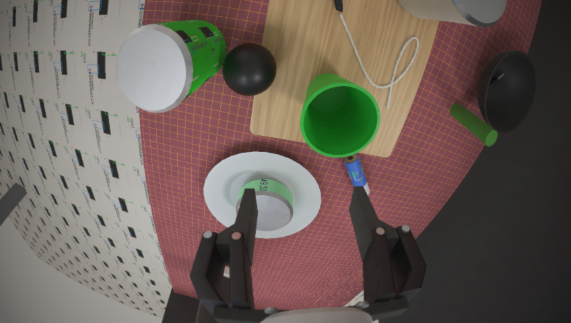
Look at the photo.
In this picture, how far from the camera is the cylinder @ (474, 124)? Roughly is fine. 22 centimeters.
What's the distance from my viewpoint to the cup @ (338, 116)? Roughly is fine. 27 centimeters.
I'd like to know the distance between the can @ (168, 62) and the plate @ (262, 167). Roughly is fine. 20 centimeters.
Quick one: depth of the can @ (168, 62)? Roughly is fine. 15 centimeters.
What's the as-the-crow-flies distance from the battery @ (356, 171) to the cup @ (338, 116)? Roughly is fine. 9 centimeters.
